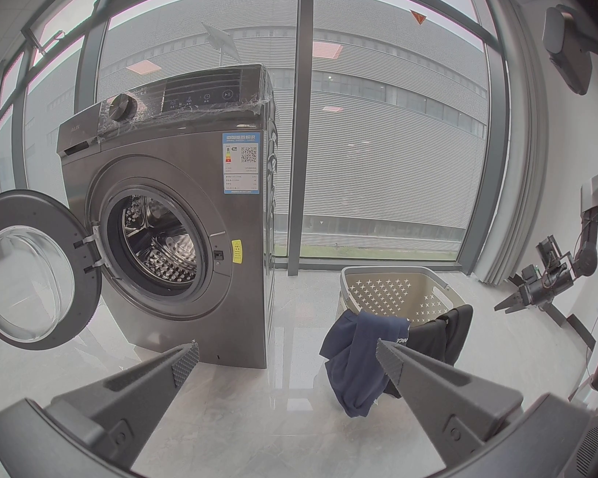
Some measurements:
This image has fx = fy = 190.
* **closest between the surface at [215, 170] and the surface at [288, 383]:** The surface at [215, 170]
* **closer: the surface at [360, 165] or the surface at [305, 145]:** The surface at [305, 145]
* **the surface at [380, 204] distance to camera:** 48 in
